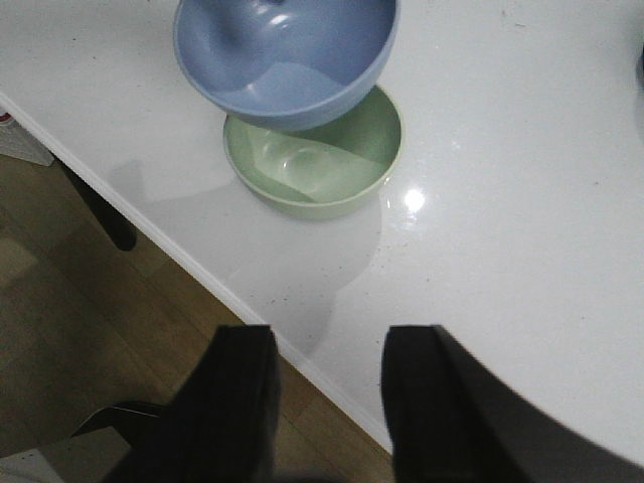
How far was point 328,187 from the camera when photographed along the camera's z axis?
15.88 inches

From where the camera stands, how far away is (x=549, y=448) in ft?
0.230

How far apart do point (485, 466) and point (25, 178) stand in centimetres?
154.1

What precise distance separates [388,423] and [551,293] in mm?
304

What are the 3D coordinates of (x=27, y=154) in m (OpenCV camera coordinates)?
(-0.775, -0.201, 1.332)

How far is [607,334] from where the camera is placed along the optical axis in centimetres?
34.8

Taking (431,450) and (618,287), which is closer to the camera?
(431,450)

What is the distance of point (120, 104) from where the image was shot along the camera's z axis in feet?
1.501

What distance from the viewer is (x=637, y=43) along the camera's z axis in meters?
0.488

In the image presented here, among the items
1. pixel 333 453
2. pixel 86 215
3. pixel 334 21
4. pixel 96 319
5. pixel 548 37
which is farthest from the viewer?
pixel 86 215

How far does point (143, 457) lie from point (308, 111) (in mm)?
226

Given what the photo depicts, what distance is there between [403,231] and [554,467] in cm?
32.5

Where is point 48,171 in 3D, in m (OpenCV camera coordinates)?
(-0.740, -0.160, 1.372)

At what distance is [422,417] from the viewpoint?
0.083m

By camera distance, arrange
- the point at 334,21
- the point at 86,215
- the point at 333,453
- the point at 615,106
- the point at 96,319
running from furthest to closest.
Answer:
the point at 86,215
the point at 96,319
the point at 333,453
the point at 615,106
the point at 334,21

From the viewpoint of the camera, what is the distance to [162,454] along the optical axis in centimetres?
7.4

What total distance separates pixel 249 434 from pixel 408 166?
361 millimetres

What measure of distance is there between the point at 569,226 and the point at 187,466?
1.262 ft

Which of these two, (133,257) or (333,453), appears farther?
(133,257)

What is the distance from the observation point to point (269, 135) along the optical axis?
0.406 m

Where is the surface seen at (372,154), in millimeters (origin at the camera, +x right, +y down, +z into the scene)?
(44, -61, 400)

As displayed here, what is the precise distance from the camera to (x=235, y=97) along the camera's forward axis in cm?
34.8
